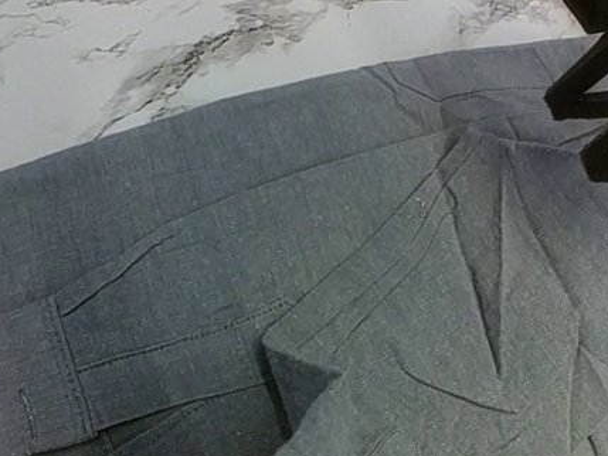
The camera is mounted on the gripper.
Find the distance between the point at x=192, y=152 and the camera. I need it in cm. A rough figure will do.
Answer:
About 21 cm from the camera.
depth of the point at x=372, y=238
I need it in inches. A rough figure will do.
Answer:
The camera is 8 in from the point at x=372, y=238.
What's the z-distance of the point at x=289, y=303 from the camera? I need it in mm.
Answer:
It's about 195 mm away.
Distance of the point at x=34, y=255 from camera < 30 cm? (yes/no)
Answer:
Yes.
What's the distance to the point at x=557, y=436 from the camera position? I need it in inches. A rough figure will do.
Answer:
About 8 in from the camera.
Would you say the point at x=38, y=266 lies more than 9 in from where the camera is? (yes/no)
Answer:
No.
